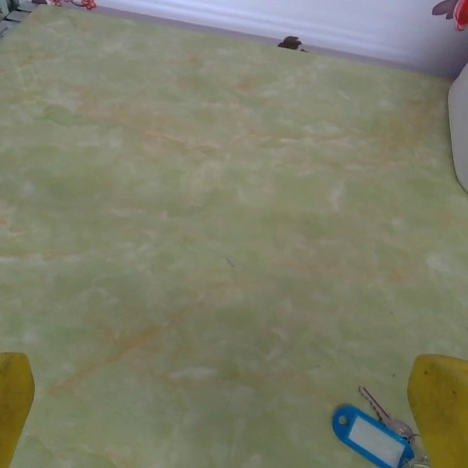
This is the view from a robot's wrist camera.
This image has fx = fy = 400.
Q1. Going by the picture, should the key at (399,427) be shifted left or right to make it more off-centre?
(A) left
(B) right
A1. B

Q2. Is the blue tag at (361,432) lost if only the right half of the frame is kept?
(A) yes
(B) no
A2. B

